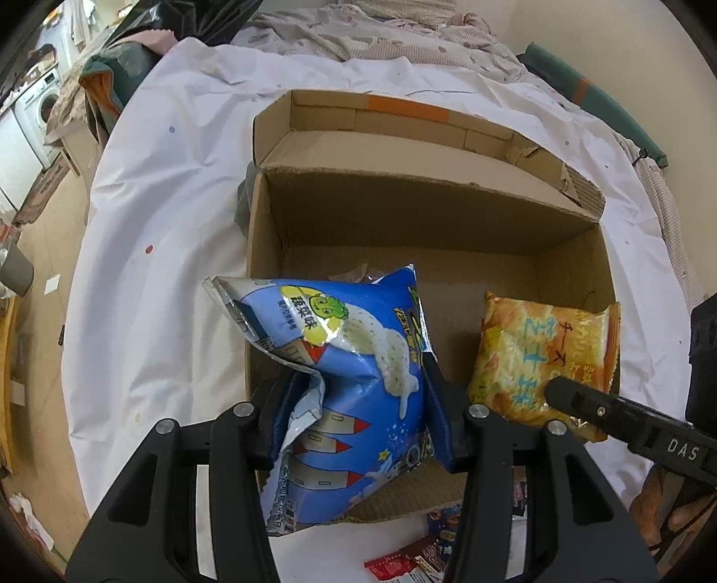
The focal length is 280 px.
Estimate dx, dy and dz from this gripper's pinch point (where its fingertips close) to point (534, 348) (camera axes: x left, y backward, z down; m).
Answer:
(-0.102, -0.005, 0.001)

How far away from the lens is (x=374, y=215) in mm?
184

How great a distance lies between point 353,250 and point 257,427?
181 millimetres

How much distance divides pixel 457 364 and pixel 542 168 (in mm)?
243

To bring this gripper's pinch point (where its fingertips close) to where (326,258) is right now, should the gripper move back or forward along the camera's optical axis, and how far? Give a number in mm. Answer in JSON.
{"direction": "forward", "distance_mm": 97}

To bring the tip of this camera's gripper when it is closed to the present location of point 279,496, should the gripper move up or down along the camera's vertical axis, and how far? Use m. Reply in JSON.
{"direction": "down", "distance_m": 0.035}

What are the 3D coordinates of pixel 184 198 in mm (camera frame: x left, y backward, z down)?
(205, -263, -103)

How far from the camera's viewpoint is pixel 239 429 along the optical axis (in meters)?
0.066

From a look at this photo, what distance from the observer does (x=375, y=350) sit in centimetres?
8.3

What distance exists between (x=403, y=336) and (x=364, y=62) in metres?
0.737

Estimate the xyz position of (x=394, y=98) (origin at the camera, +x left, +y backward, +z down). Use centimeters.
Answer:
(-3.8, -25.6, -21.1)

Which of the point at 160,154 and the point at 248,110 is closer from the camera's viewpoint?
the point at 160,154

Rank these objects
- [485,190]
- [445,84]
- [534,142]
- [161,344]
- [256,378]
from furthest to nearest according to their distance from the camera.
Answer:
[445,84] > [534,142] > [161,344] > [485,190] > [256,378]

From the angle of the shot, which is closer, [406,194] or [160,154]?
[406,194]

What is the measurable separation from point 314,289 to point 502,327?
0.417 ft

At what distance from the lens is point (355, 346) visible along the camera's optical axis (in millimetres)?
80

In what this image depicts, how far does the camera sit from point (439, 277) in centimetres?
24.3

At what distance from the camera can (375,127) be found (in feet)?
0.902

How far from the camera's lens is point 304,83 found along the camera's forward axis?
445 mm

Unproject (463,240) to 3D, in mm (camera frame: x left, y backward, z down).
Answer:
(-92, -231, -42)

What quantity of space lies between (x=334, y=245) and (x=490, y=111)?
0.540 meters

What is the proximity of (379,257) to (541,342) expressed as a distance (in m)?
0.147

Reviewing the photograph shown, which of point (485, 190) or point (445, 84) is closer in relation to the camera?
point (485, 190)

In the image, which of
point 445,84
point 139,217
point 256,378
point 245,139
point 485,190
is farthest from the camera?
point 445,84

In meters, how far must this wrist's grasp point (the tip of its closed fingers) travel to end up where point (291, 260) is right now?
0.122

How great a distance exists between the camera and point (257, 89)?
1.200ft

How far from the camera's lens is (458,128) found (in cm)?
28.4
